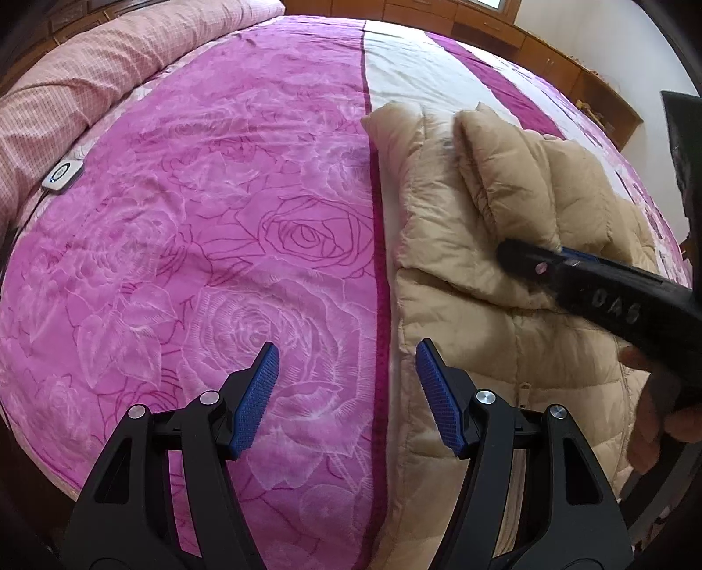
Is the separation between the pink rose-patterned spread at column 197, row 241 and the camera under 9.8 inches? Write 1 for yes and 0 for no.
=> 1
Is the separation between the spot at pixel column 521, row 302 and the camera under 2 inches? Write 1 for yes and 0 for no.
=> 0
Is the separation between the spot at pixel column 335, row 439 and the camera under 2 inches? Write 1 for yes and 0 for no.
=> 0
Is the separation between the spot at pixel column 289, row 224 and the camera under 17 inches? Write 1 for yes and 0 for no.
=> 1
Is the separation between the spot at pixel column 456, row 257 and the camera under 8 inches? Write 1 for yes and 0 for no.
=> 1
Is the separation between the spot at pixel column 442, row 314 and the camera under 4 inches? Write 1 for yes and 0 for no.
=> 0
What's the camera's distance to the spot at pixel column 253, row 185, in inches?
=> 7.9
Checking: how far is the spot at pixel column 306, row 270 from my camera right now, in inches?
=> 6.4
